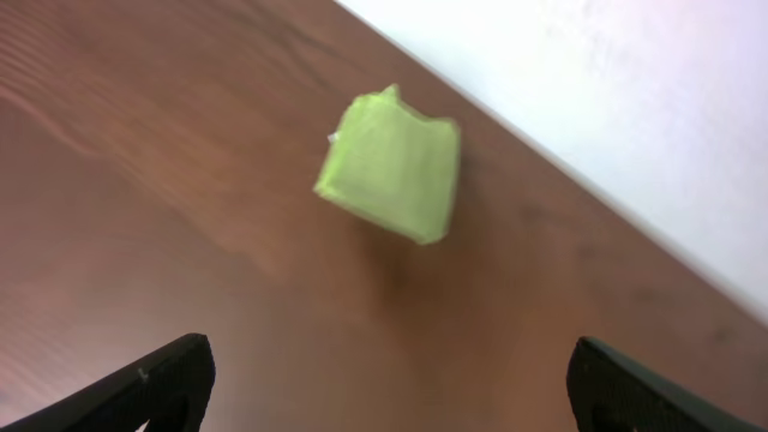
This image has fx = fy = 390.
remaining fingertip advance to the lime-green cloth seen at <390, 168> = 31 cm.
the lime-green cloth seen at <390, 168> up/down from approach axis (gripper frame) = Down by 6 cm.
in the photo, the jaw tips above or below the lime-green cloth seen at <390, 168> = Below.
